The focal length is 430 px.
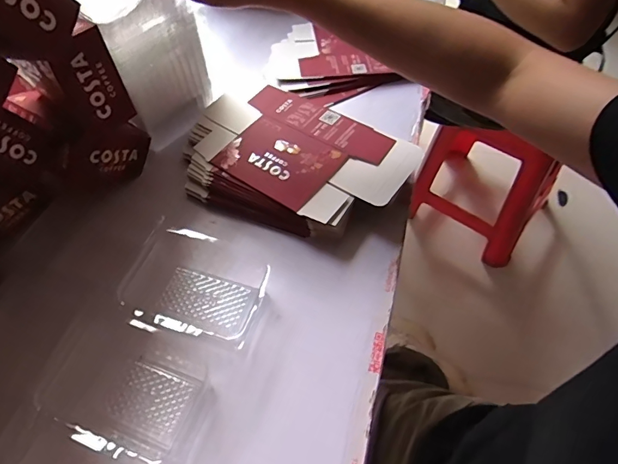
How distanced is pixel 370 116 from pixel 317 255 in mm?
226

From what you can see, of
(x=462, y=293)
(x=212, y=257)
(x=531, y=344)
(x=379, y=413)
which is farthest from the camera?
(x=462, y=293)

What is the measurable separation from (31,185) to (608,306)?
1.038 m

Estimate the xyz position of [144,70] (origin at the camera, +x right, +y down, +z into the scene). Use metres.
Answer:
(-0.171, -0.168, 0.436)

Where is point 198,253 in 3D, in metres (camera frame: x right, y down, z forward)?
(-0.111, 0.022, 0.427)

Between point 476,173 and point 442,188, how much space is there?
0.399 ft

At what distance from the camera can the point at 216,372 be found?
0.367 metres

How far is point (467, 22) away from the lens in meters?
0.344

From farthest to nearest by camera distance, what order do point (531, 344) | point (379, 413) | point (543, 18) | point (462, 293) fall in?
point (462, 293) > point (531, 344) > point (543, 18) > point (379, 413)

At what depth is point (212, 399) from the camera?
1.160ft

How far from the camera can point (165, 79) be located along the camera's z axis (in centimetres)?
46.0

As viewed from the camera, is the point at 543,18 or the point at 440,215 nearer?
the point at 543,18

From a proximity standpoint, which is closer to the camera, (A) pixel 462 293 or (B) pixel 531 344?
(B) pixel 531 344

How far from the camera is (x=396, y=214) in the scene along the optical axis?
44.7 centimetres

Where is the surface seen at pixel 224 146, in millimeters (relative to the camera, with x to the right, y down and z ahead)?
(-94, -95, 473)

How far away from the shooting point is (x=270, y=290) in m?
0.408

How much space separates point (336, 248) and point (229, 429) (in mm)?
187

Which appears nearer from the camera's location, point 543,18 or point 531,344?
point 543,18

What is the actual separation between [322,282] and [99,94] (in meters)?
0.266

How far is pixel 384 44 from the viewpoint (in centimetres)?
36.7

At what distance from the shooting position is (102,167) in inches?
17.22

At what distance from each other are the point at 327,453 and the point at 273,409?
0.170 ft

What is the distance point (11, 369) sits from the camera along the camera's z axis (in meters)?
0.355
